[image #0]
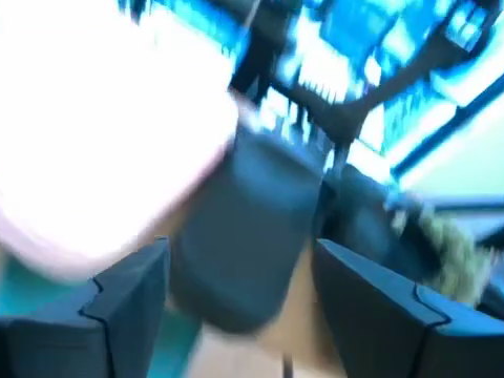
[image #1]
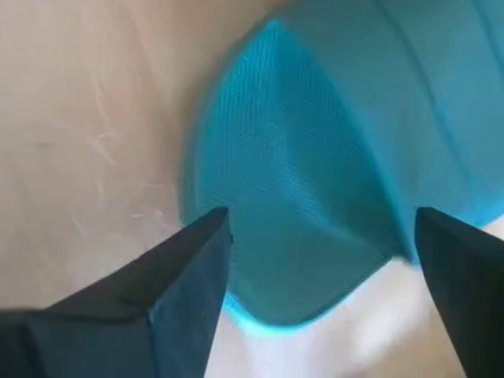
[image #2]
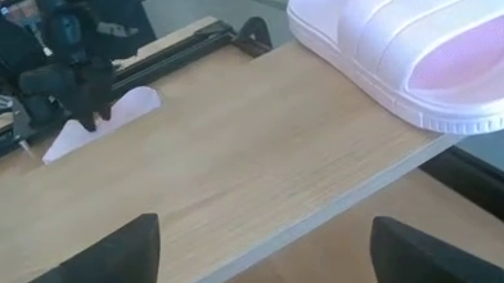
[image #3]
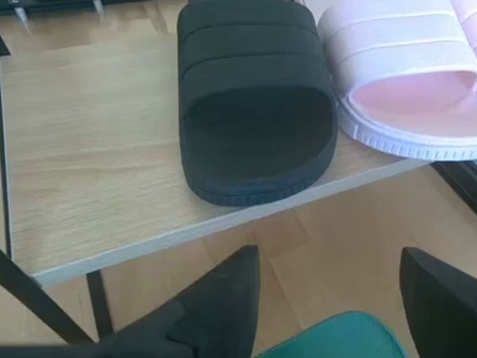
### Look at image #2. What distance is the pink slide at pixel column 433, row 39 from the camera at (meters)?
It's roughly 0.241 metres from the lens.

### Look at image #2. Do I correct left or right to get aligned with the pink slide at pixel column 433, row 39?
From what I can see, right.

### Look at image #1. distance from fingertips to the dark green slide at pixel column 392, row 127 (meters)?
The gap is 0.054 metres.

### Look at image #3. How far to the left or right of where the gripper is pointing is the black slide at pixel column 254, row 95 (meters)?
It comes to 0.032 metres left.

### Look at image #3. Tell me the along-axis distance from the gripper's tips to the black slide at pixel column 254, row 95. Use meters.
About 0.126 metres.

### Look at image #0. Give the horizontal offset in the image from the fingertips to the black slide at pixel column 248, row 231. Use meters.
Best guess: 0.012 metres right.

